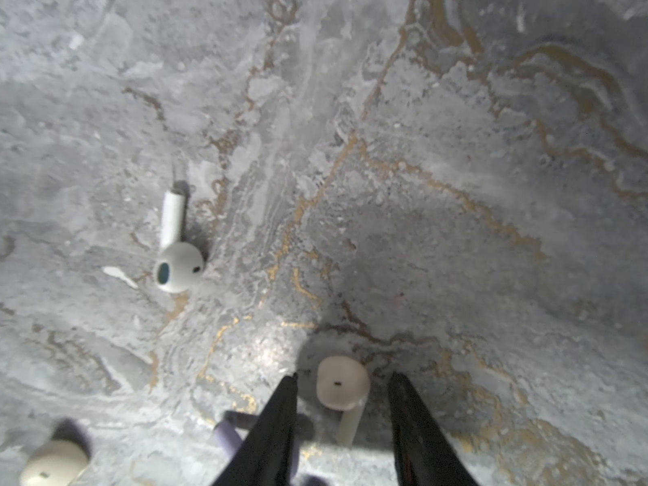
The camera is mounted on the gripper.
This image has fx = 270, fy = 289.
The horizontal direction the white earbud at [177, 260] must move in the image to reach the cream earbud at [342, 381] is right.
Horizontal move in the image needed to bring the lavender stem at [227, 433] to the cream earbud at [342, 381]: right.
Sliding the lavender stem at [227, 433] over to the white earbud at [177, 260] would move it in the image in this vertical direction: up.
Vertical direction in the photo, the white earbud at [177, 260] to the cream earbud at [342, 381]: down.
